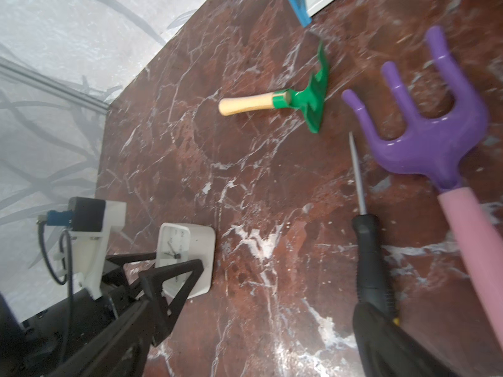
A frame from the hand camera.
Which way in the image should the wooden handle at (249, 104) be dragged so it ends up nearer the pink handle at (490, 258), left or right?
right
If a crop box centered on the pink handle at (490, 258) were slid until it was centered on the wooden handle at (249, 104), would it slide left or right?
left
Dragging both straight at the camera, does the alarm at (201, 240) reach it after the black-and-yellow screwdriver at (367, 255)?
yes
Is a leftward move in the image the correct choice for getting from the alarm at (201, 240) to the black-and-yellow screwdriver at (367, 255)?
no
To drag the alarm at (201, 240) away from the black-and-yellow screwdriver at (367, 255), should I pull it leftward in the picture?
yes
